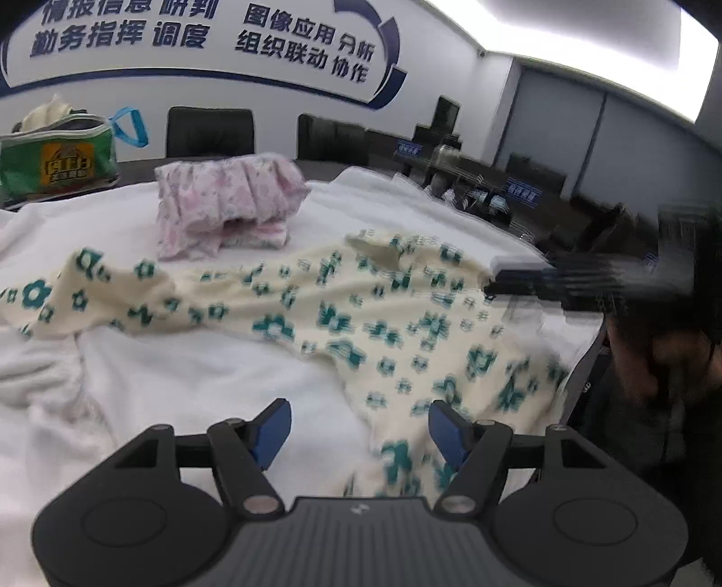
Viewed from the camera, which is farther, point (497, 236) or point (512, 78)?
point (512, 78)

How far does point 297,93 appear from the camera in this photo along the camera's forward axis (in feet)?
7.842

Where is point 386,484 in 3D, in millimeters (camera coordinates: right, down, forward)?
(13, 79, 153)

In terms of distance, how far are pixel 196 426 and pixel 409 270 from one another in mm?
279

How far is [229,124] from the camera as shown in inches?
55.05

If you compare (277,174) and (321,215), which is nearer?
(277,174)

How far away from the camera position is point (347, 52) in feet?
7.771

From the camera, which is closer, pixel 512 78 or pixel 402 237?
pixel 402 237

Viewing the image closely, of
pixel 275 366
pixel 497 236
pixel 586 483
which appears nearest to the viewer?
pixel 586 483

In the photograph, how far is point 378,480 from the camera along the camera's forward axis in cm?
15.4

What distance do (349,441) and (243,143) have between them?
174.0 centimetres

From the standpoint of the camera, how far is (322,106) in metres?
2.626

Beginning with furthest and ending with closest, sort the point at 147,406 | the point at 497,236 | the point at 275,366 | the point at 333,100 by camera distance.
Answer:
the point at 333,100, the point at 497,236, the point at 275,366, the point at 147,406

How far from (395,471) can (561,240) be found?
3.184 feet

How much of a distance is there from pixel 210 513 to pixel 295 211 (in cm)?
39.2

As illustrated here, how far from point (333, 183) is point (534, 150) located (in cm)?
413.3

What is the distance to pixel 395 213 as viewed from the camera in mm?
649

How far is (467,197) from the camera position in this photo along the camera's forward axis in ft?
3.337

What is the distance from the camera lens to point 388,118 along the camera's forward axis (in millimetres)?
3190

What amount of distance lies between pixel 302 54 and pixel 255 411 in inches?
123.48

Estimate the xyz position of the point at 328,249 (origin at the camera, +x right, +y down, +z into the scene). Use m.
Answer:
(-0.033, -0.083, 0.354)

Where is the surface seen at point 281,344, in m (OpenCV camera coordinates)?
(-0.053, 0.013, 0.225)

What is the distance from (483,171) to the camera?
7.150 ft
